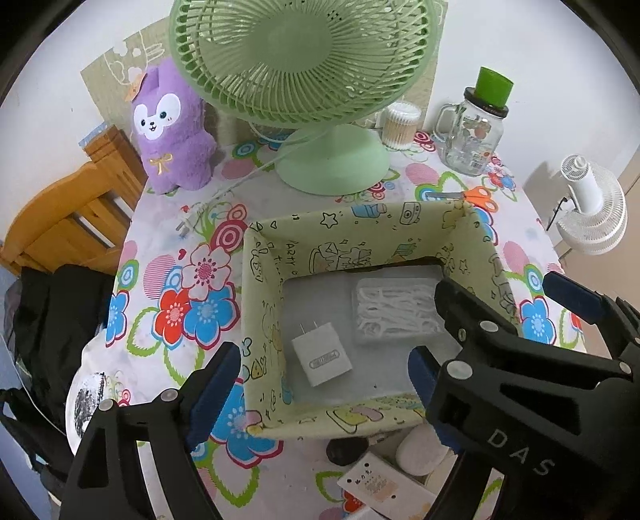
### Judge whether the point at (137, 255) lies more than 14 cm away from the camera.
yes

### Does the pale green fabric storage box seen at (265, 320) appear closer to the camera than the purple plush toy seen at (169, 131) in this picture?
yes

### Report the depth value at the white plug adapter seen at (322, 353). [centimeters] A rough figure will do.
20 cm, roughly.

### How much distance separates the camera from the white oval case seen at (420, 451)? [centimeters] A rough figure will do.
Around 17 cm.

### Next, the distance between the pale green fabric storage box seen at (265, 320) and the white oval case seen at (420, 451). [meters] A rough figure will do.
My estimate is 0.19 m.

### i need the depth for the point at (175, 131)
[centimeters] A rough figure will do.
25 cm or so.

